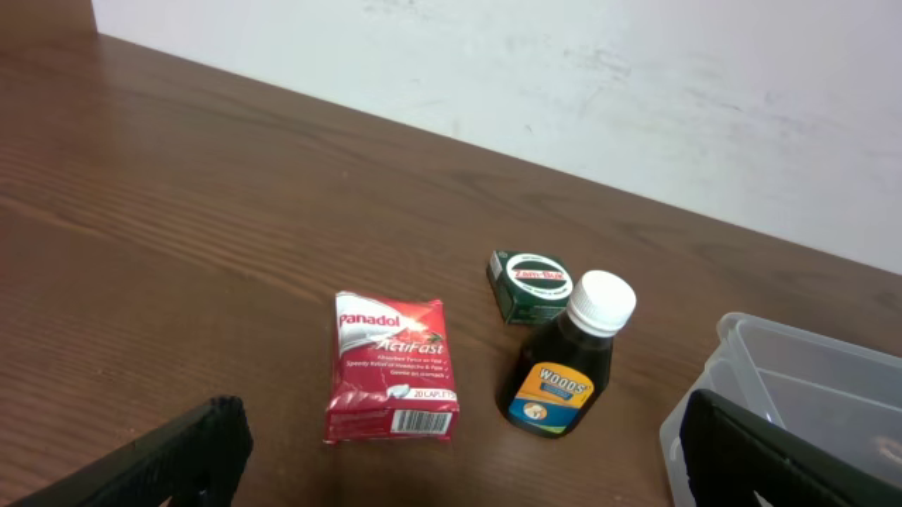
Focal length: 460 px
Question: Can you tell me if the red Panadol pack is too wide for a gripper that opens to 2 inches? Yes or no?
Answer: Yes

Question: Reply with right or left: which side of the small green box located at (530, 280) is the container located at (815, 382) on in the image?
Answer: Right

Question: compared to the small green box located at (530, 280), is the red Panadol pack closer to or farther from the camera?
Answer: Closer

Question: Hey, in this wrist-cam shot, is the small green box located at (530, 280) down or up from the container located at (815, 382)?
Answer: Up

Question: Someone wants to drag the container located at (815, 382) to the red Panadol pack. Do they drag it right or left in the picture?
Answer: Left

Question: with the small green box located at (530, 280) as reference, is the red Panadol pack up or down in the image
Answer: Down

